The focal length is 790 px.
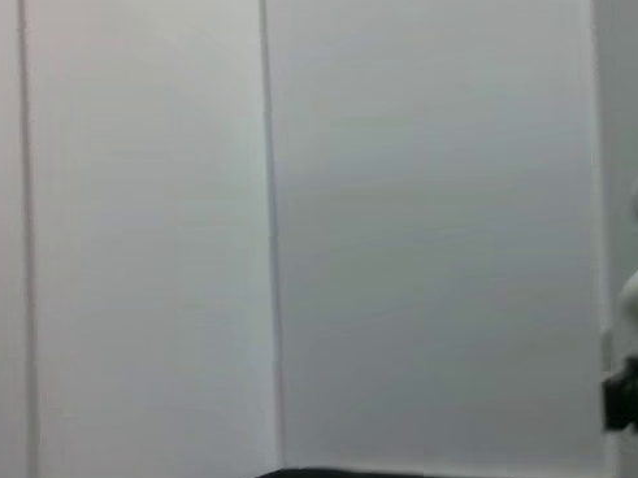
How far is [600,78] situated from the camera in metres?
1.446

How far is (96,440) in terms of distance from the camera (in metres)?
0.684

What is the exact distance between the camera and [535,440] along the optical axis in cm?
84.3

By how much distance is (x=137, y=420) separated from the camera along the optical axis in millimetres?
731

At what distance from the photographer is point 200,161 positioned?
843 millimetres

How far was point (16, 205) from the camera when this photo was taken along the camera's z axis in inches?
24.33

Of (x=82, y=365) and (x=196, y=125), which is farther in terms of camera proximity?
(x=196, y=125)

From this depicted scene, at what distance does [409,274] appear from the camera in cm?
90.2

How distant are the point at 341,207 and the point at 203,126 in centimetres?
19.0

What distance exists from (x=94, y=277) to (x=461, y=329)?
1.333 ft

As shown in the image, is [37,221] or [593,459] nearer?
[37,221]

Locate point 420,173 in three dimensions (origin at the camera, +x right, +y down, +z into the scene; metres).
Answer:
(0.115, -0.075, 0.901)

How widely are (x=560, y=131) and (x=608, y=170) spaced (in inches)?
25.43

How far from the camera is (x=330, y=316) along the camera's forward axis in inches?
36.87

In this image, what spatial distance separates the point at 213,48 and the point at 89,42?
0.198 meters

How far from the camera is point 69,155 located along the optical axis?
0.672 metres

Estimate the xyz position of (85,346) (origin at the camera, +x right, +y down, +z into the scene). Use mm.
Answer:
(-198, 91, 676)

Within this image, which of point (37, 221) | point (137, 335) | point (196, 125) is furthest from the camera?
point (196, 125)

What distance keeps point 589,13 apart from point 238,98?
1.289 feet

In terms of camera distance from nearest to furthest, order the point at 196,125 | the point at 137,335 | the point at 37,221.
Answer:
the point at 37,221, the point at 137,335, the point at 196,125

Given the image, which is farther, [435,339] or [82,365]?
[435,339]

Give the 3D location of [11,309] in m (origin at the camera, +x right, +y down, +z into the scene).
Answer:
(-0.234, 0.054, 0.609)

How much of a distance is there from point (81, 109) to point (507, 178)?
0.448 m
